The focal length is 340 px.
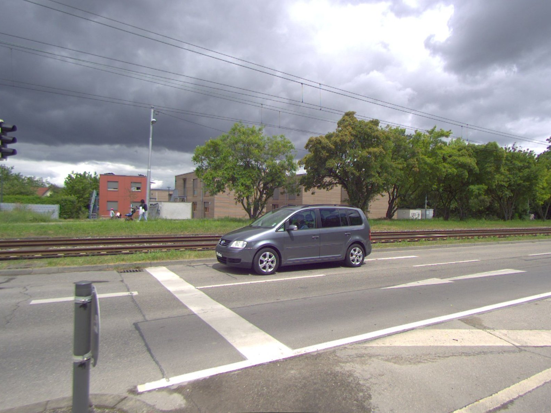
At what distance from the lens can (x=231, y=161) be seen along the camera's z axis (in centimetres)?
2235

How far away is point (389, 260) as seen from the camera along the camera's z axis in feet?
32.5

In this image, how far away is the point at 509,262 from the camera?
31.5 ft

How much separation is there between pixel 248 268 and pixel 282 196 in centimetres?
3982

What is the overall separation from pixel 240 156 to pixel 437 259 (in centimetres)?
1675

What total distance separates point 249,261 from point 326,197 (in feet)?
131

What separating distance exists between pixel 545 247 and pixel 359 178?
48.3 feet

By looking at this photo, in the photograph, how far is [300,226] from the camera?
29.0ft

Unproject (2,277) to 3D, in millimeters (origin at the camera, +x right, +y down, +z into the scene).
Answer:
(-5712, 1435, 7153)

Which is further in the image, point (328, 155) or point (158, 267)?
point (328, 155)

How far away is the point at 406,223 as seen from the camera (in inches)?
1043

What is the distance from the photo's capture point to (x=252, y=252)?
768 centimetres

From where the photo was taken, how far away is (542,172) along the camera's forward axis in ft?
143

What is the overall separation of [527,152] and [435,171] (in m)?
15.9

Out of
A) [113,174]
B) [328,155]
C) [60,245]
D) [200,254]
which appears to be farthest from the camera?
[113,174]

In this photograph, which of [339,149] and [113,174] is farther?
[113,174]

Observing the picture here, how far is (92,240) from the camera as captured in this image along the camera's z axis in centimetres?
1339

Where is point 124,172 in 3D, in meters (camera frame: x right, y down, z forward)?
(-22.83, -4.90, 51.60)

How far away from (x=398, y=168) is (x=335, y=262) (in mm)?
19010

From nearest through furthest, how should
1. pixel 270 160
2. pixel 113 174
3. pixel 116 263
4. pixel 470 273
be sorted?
pixel 470 273, pixel 116 263, pixel 270 160, pixel 113 174

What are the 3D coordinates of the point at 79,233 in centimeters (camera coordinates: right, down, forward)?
(-883, 119, 1543)

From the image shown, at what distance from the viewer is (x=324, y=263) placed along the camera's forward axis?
9.19 meters

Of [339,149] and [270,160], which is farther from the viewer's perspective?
[339,149]
